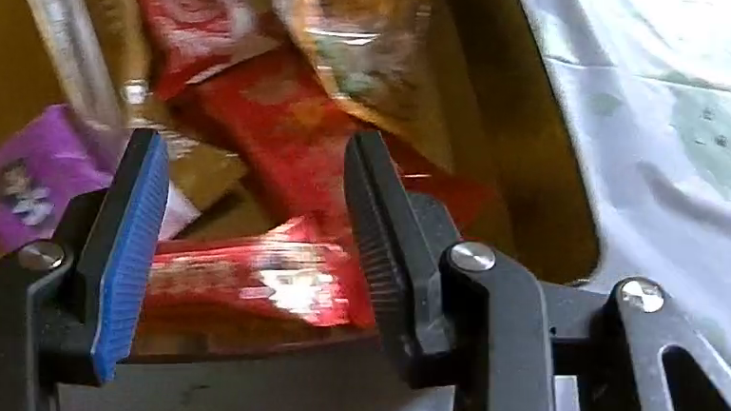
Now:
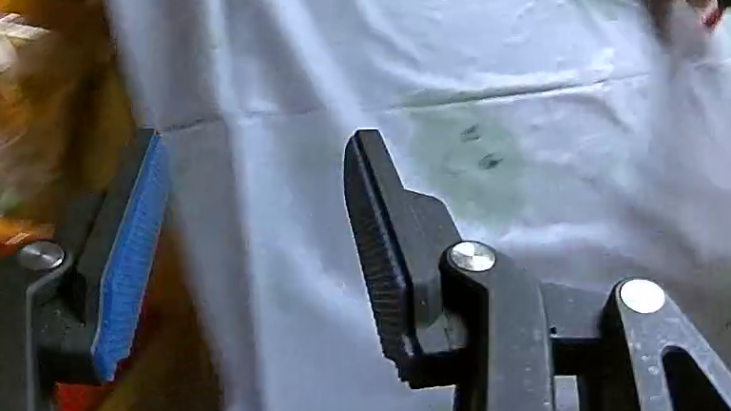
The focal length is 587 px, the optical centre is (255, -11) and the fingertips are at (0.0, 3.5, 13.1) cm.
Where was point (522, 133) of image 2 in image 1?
out of view
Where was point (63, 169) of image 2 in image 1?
[406, 67]
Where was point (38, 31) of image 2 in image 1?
out of view
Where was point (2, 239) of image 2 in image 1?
[349, 118]
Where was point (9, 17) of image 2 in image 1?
out of view
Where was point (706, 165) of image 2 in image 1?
out of view
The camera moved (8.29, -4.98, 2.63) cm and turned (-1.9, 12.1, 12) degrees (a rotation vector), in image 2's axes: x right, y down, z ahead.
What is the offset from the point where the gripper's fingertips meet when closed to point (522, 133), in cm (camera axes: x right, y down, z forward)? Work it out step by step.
Same point in image 1: out of view, so can't triangulate
Depth by eye ≈ 23.1 cm
Right of the camera ≈ 11.6 cm
Down from the camera ≈ 6.2 cm
From the fingertips = (right, down, depth) - fingertips = (11.6, 6.2, 23.1) - (0.0, 3.5, 13.1) = (11.6, 2.7, 10.0) cm
If I closed now, would that point be between the fingertips? no
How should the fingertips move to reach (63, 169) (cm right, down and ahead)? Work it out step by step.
Same point in image 1: (406, 67)
Lens distortion: too large to triangulate
Depth by eye ≈ 19.1 cm
Right of the camera ≈ -6.7 cm
Down from the camera ≈ 6.3 cm
From the fingertips = (right, down, depth) - fingertips = (-6.7, 6.3, 19.1) - (0.0, 3.5, 13.1) = (-6.7, 2.8, 6.0) cm
If I closed now, would that point be between the fingertips? no
